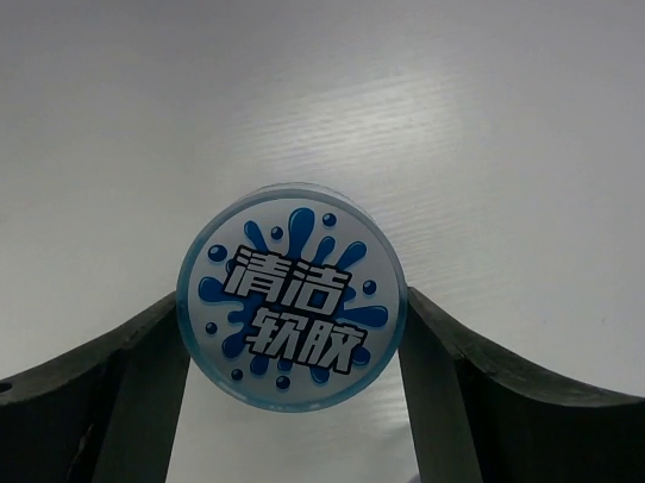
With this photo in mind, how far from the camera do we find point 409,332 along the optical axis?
125mm

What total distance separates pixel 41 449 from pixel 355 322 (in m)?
0.080

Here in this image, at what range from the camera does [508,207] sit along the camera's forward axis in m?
0.246

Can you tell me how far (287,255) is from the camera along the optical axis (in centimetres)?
12.5

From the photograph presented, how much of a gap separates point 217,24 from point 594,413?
0.244 m

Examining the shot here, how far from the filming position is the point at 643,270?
250 millimetres

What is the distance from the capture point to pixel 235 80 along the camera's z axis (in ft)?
0.786

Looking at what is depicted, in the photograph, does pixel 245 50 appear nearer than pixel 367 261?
No

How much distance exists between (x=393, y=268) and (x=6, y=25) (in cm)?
24.3

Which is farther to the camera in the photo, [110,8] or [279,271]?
[110,8]

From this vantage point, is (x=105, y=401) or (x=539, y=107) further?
(x=539, y=107)

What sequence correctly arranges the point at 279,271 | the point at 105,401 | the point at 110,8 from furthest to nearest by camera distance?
the point at 110,8 → the point at 279,271 → the point at 105,401

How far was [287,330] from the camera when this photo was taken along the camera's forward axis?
0.416 ft

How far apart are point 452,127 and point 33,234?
0.227 meters

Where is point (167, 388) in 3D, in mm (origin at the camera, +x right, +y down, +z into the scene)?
(-39, 37, 117)

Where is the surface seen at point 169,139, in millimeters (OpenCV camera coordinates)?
(-79, -53, 241)

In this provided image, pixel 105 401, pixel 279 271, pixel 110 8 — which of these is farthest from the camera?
pixel 110 8

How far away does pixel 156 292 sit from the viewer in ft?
0.810

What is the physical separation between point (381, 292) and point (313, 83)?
0.148 m

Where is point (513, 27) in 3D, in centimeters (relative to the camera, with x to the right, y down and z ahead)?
(9.7, -10.9, 23.9)

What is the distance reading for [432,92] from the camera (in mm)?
241

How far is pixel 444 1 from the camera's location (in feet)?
0.781

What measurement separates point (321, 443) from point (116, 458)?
0.185m
